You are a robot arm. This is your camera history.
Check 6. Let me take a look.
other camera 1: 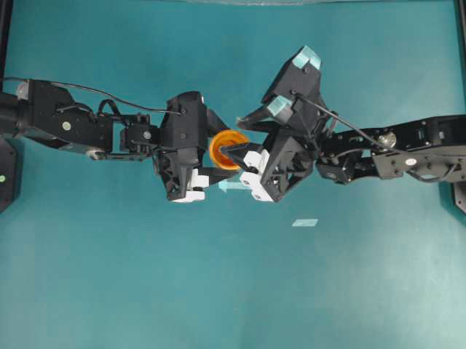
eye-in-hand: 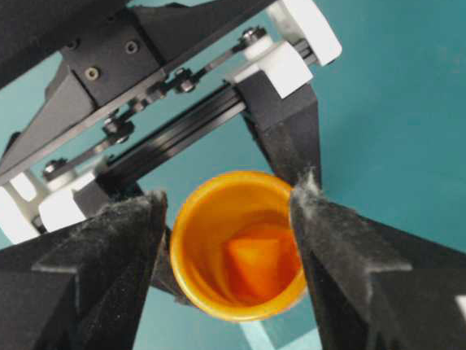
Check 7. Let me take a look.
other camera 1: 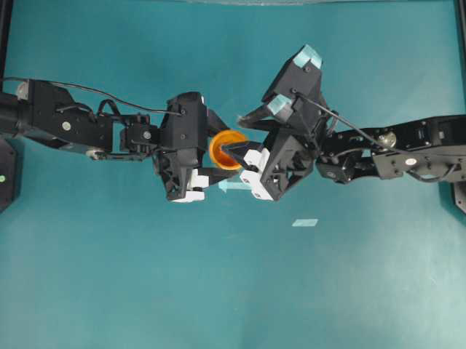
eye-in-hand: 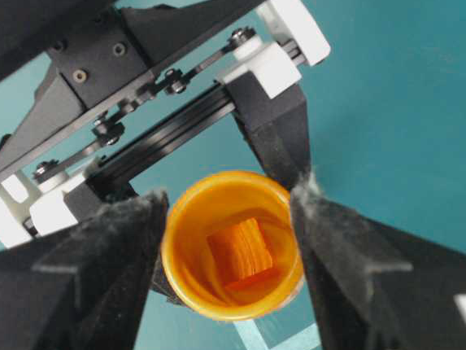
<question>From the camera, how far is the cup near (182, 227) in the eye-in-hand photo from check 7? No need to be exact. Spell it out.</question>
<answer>Seventeen centimetres</answer>
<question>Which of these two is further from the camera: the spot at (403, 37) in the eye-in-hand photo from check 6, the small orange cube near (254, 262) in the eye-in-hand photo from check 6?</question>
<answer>The spot at (403, 37) in the eye-in-hand photo from check 6</answer>
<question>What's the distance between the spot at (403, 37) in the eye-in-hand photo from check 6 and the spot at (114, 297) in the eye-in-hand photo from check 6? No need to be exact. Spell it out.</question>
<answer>Twenty-nine centimetres</answer>
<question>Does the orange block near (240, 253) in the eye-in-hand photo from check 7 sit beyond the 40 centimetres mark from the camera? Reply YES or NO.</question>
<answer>NO</answer>
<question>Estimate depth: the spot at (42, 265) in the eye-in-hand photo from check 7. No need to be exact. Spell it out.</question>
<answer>Nine centimetres</answer>
